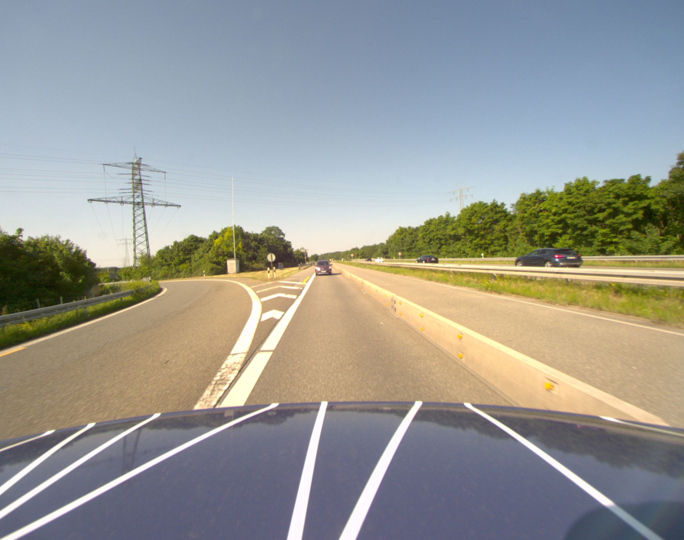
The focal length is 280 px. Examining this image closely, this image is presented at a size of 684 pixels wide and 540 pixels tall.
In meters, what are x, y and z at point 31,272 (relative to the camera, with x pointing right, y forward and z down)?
(-21.73, 18.05, 0.15)

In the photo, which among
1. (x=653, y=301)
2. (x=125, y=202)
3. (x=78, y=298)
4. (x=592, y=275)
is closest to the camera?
(x=653, y=301)

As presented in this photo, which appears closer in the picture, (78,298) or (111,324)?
(111,324)

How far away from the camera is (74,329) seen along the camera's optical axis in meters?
8.83

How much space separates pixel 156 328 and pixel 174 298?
9958 mm

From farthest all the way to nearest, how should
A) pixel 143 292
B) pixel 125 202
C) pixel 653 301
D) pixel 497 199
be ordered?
pixel 125 202
pixel 497 199
pixel 143 292
pixel 653 301

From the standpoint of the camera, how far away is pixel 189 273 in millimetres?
56372

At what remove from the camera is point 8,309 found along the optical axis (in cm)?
1290

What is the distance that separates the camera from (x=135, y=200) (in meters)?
68.0

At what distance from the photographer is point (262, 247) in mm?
67200

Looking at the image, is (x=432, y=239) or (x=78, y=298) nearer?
(x=78, y=298)

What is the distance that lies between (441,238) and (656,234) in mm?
36588

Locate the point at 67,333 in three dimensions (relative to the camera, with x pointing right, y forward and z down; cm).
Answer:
(-876, 836, 201)

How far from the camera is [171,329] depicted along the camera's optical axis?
752 centimetres

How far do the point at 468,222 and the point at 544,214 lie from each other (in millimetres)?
13061

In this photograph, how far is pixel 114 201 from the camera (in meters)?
65.6

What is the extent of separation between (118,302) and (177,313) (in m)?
5.59

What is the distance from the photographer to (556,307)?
8253mm

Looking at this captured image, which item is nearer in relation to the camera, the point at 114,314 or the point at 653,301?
the point at 653,301

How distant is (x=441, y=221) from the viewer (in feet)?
195

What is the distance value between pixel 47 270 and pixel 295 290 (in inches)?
731

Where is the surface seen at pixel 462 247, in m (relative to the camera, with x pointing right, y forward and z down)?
(21.46, 51.64, -4.16)

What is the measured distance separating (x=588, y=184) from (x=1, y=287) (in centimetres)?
4570
